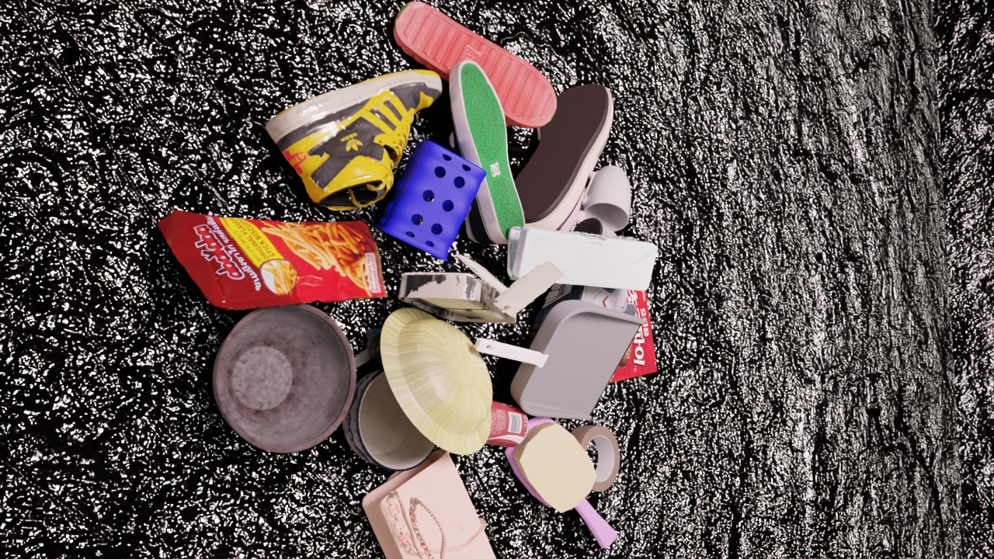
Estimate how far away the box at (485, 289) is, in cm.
83.1
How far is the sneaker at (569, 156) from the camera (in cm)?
105.5
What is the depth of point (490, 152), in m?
0.877
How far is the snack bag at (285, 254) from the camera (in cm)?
72.0
